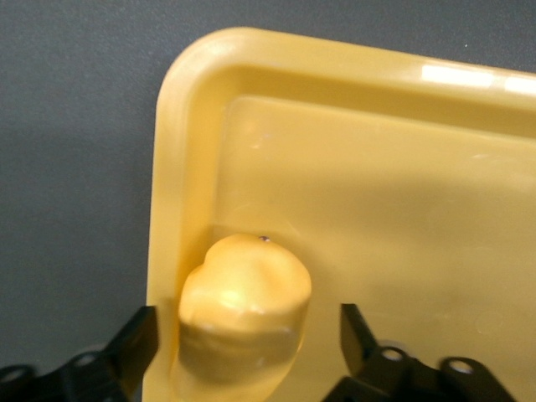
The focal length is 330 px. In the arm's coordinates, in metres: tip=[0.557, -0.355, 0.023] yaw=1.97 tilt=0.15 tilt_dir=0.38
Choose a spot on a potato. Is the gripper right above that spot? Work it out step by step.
Potato: at (243, 314)
Where the gripper would land: (250, 327)
Gap right in the image ≈ -0.001 m
Gap up in the image ≈ 0.022 m
Image right, in the arm's axes = (cos(yaw), sin(yaw)) = (cos(1.97), sin(1.97)) = (-0.389, 0.921)
Image up, in the arm's axes = (-sin(yaw), cos(yaw)) = (-0.921, -0.389)
Move = gap right × image right + gap up × image up = -0.001 × (-0.389, 0.921) + 0.022 × (-0.921, -0.389) = (-0.020, -0.009) m
New position = tip + move = (0.557, -0.355) + (-0.020, -0.009) = (0.537, -0.364) m
Length of the move = √((-0.020)² + (-0.009)²) = 0.022 m
Lined up (within 0.02 m)? 0.022 ≥ 0.02, so no
